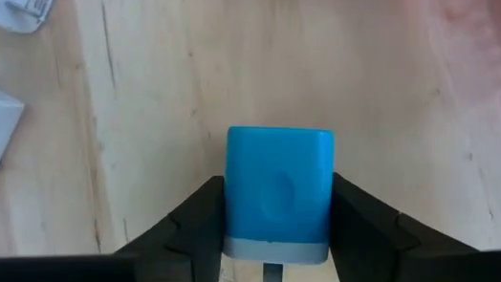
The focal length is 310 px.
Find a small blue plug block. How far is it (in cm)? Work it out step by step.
Position in the image: (280, 159)
Opposite edges: (275, 262), (281, 128)
Size in the image = √((281 - 275)² + (262 - 128)²) = 134 px
Physical size ≈ 3.8 cm
Depth = focal length · physical size / size in the image = 310 · 3.8 / 134 = 8.8 cm
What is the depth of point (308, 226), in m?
0.09
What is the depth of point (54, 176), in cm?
13.0
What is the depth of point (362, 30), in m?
0.12
